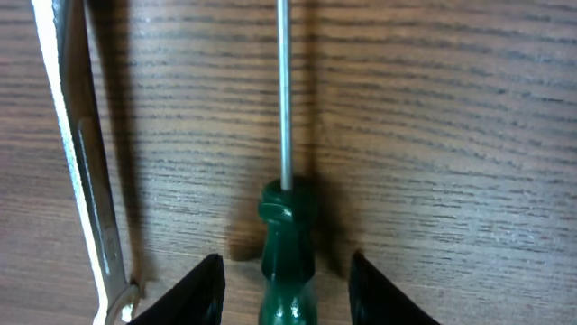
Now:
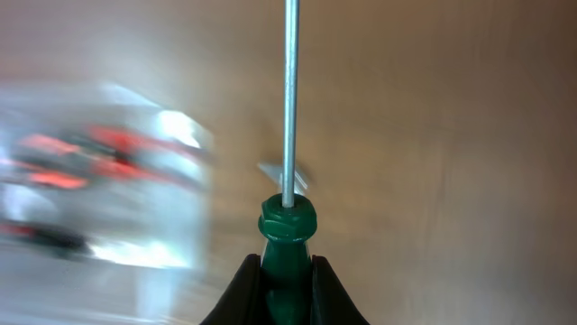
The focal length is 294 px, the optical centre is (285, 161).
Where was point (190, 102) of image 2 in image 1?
out of view
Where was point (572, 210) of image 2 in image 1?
out of view
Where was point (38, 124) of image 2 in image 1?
out of view
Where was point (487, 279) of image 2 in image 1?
out of view
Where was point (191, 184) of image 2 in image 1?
out of view
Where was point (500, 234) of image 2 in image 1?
out of view
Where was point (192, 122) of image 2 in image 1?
out of view
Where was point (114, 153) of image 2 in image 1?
out of view
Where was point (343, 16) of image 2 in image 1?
out of view
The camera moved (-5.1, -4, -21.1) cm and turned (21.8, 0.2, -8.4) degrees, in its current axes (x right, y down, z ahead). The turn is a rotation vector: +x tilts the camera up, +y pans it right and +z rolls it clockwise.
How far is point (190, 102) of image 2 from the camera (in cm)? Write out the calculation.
Same point in image 1: out of view, so can't triangulate
Estimated depth ≈ 30.5 cm
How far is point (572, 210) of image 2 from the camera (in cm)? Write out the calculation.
Same point in image 1: out of view, so can't triangulate
Estimated depth ≈ 25.5 cm
